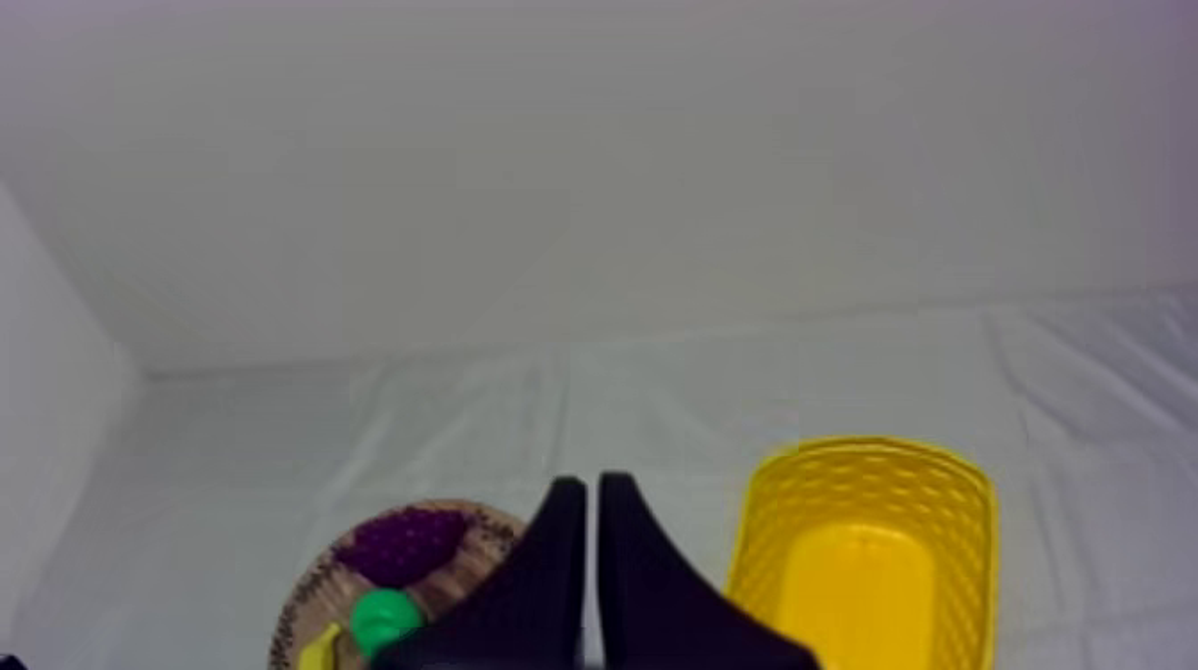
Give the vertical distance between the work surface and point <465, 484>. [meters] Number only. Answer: 0.00
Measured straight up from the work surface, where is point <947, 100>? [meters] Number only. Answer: 0.23
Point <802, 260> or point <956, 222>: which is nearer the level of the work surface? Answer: point <802, 260>
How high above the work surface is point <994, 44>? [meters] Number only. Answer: 0.28
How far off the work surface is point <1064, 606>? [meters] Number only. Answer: 0.00
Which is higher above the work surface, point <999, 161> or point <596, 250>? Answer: point <999, 161>
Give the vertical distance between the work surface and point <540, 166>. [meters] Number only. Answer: 0.21
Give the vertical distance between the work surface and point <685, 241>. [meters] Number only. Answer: 0.11
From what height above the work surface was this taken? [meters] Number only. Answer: 0.52
